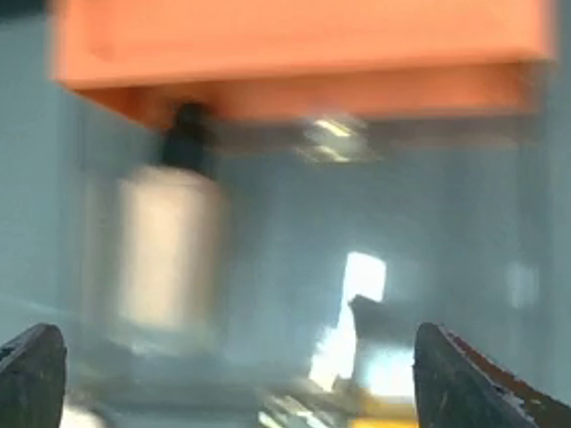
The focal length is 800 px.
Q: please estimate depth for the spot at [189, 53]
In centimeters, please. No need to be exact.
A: 27 centimeters
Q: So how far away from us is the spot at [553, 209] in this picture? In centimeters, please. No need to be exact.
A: 38 centimeters
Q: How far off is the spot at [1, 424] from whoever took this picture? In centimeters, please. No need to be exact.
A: 11 centimeters
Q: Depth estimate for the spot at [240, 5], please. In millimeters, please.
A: 268 millimeters
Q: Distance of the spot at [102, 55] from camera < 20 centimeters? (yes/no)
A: No
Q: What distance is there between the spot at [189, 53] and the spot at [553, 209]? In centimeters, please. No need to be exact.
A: 20 centimeters
